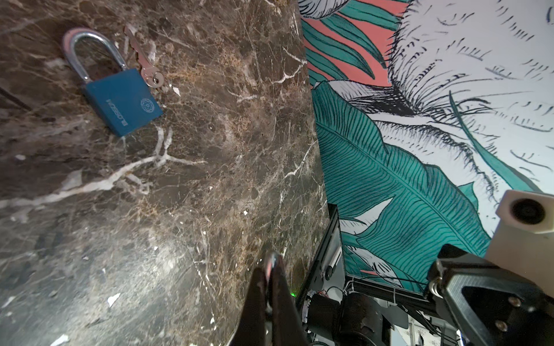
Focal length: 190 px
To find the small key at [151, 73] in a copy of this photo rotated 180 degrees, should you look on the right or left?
Right.
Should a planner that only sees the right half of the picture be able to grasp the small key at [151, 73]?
No.
